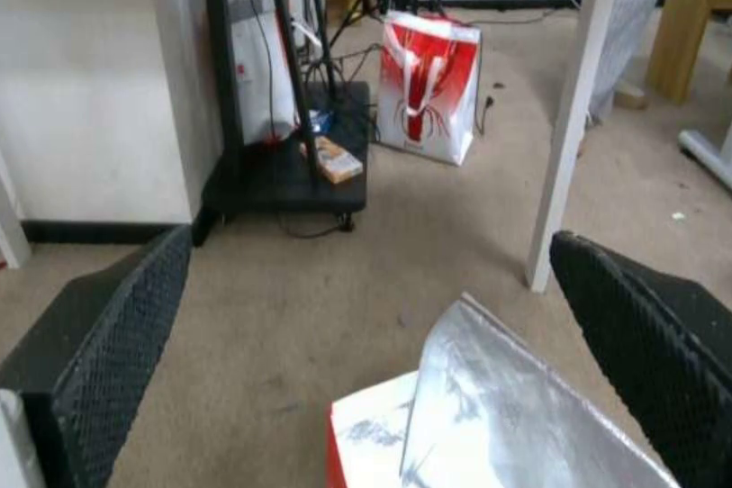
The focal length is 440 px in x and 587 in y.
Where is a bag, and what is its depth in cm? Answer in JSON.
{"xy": [430, 56], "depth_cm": 129.2}
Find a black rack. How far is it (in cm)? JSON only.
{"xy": [254, 177], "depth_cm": 119.1}
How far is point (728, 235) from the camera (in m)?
1.077
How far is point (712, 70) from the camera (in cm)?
194.4
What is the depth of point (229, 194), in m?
1.140
